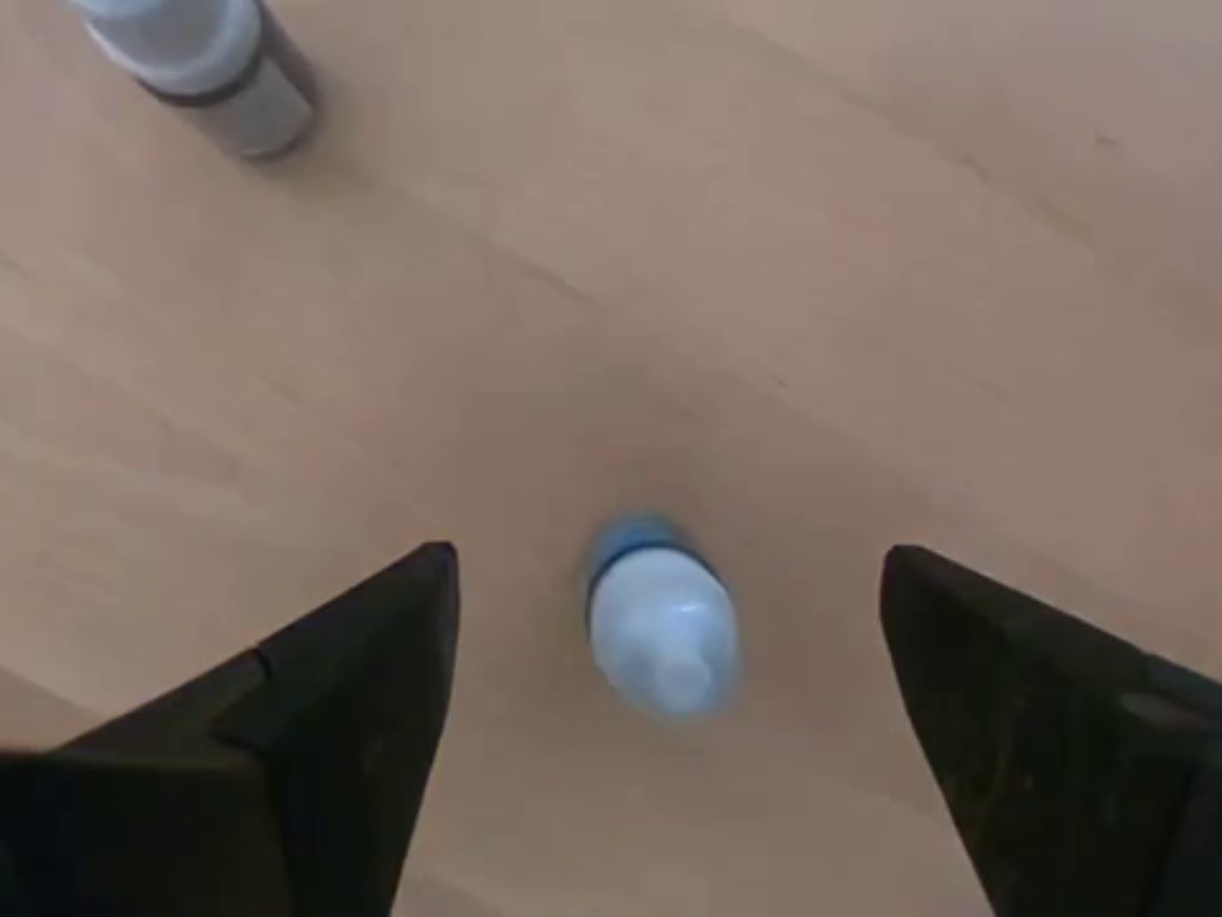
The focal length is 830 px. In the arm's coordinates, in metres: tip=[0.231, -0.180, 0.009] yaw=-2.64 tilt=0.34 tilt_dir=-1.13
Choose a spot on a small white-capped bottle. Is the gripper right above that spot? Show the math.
Small white-capped bottle: at (660, 615)
Spot straight below the gripper: (683, 598)
Gap right in the image ≈ -0.004 m
Gap up in the image ≈ 0.001 m
Image right, in the arm's axes = (cos(yaw), sin(yaw)) = (cos(-2.64), sin(-2.64)) = (-0.877, -0.481)
Image up, in the arm's axes = (-sin(yaw), cos(yaw)) = (0.481, -0.877)
Move = gap right · image right + gap up · image up = -0.004 · (-0.877, -0.481) + 0.001 · (0.481, -0.877) = (0.004, 0.001) m
Target = tip + move = (0.231, -0.180) + (0.004, 0.001) = (0.235, -0.179) m
Distance to move = √(0.004² + 0.001²) = 0.004 m
Lined up (within 0.02 m)? 0.004 < 0.02, so yes
